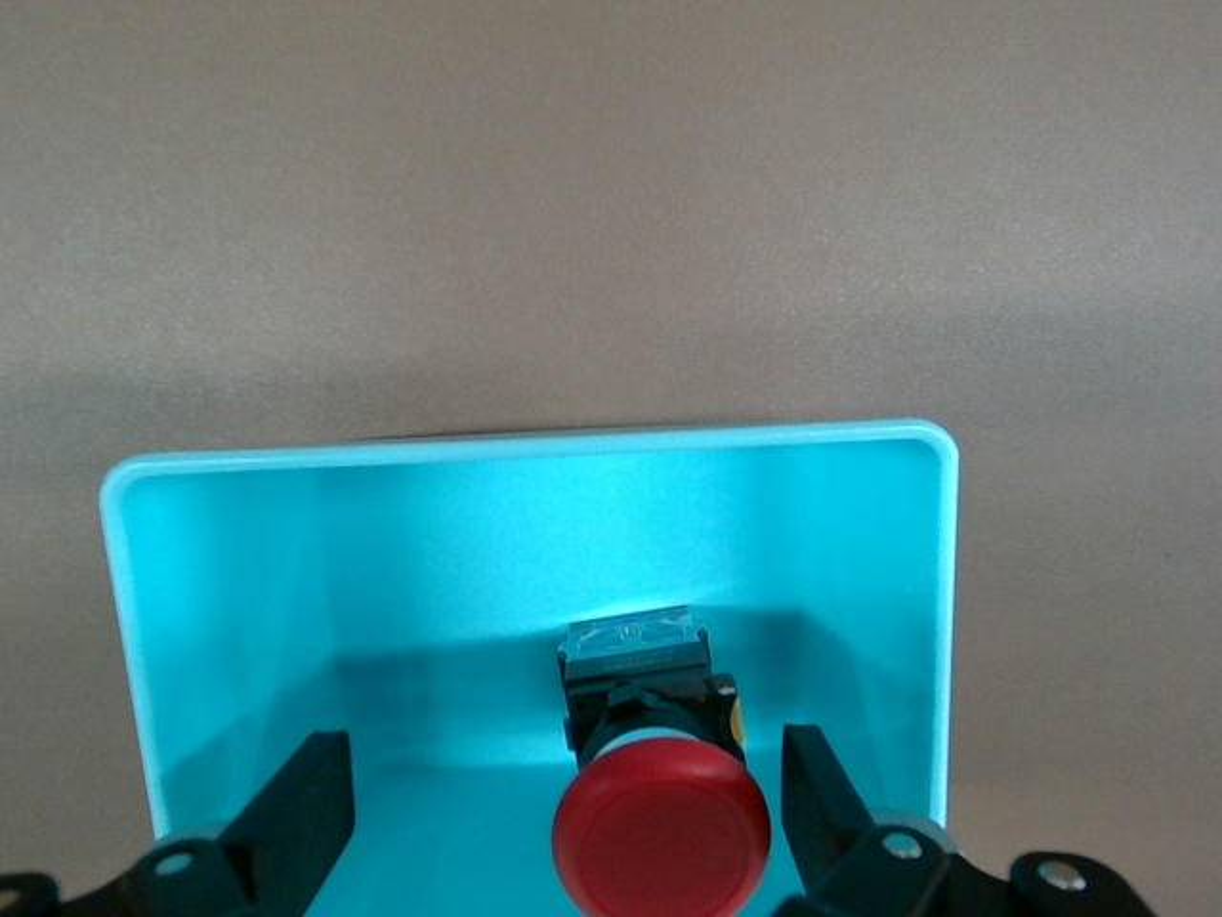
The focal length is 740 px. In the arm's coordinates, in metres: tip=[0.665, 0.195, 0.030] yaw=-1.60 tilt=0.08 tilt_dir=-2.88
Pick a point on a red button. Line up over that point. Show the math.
Red button: at (659, 831)
Going straight down, the gripper lands at: (570, 746)
Gap right in the picture: about 0.017 m
Gap up in the picture: about 0.007 m (measured in the arm's xy plane; from this camera angle, the point appears below the landing spot)
Picture right, in the arm's axes = (cos(yaw), sin(yaw)) = (cos(-1.60), sin(-1.60)) = (-0.029, -1.000)
Picture up, in the arm's axes = (-sin(yaw), cos(yaw)) = (1.000, -0.029)
Move = gap right * picture right + gap up * picture up = 0.017 * (-0.029, -1.000) + 0.007 * (1.000, -0.029) = (0.007, -0.017) m
Goal = tip + move = (0.665, 0.195) + (0.007, -0.017) = (0.672, 0.178) m
Length of the move = sqrt(0.007^2 + (-0.017)^2) = 0.018 m
Lined up to begin with (within 0.02 m)? 0.018 < 0.02, so yes
